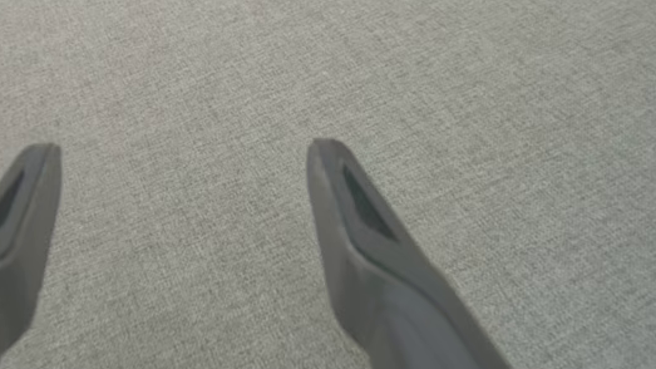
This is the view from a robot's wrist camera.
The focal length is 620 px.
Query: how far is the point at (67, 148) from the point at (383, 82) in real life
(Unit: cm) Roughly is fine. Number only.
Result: 12
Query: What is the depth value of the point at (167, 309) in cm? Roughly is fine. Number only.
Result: 18
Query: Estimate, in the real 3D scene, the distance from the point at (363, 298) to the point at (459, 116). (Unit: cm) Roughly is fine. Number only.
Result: 14
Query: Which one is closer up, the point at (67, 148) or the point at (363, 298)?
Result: point at (363, 298)
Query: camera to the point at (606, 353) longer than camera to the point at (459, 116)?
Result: No
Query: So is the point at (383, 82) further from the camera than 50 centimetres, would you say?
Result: No
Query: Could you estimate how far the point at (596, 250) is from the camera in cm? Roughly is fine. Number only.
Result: 19
